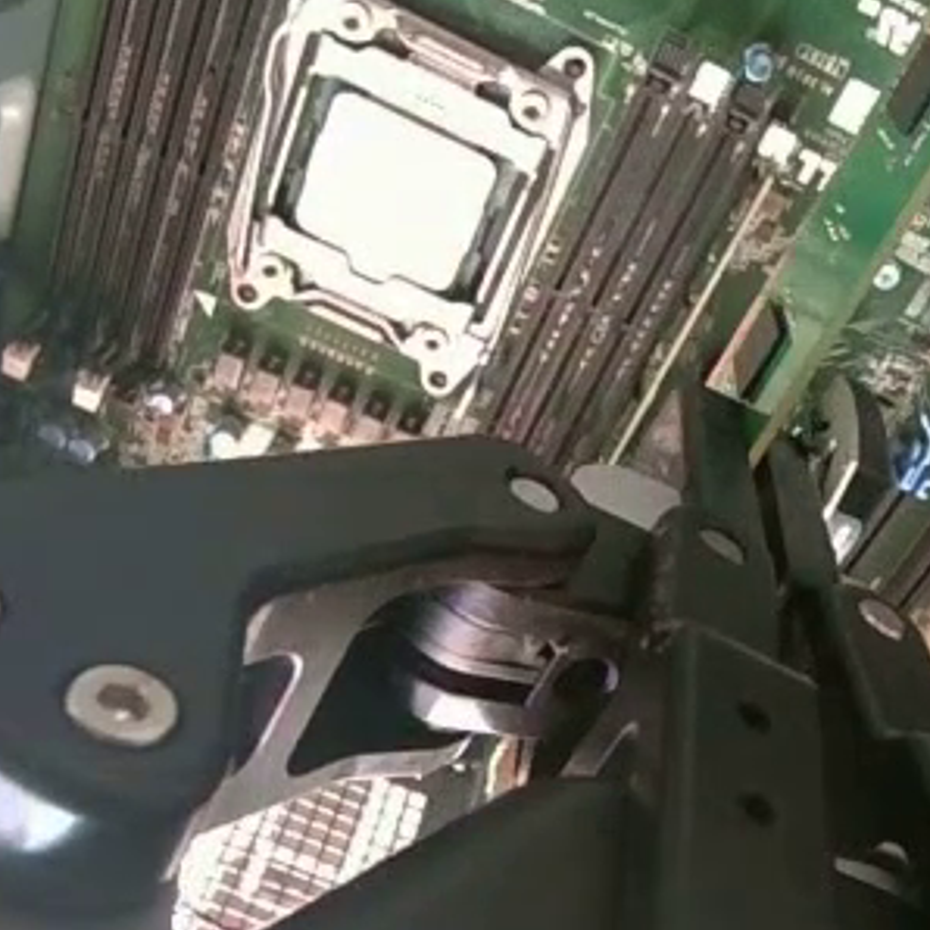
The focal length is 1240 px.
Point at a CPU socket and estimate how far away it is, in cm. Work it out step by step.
Location: (413, 157)
Edge pixels: (266, 105), (546, 235)
Span in pixels = sqrt((546 - 266)^2 + (235 - 105)^2) = 309 px
Physical span: about 7.6 cm
Depth = focal length * physical span / span in pixels = 1240 * 7.6 / 309 = 30.5 cm
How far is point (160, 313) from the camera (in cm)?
33.9
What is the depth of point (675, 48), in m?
0.286
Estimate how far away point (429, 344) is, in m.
0.334
